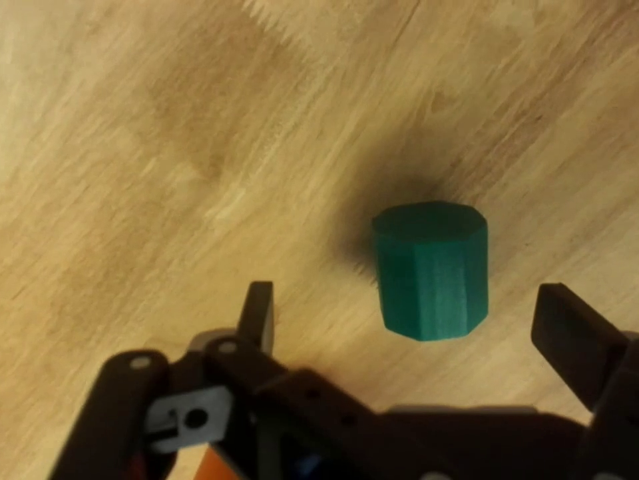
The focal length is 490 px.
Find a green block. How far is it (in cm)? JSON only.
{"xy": [434, 281], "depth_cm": 15.8}
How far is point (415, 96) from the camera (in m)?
0.172
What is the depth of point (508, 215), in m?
0.189
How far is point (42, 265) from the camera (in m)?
0.199
